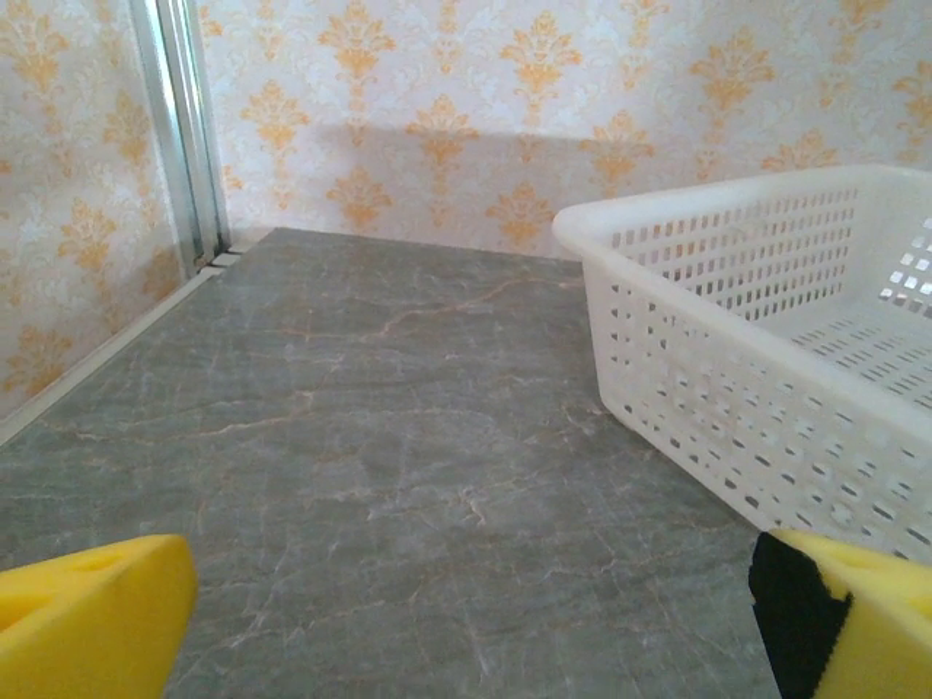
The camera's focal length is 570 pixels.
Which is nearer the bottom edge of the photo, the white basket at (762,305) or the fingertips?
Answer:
The fingertips.
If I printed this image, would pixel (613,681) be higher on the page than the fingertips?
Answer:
No.
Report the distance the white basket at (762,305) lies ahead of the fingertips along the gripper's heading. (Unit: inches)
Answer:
11.7 inches.
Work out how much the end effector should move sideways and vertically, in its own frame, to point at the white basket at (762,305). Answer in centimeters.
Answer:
Right 20.1 centimeters / down 6.9 centimeters.
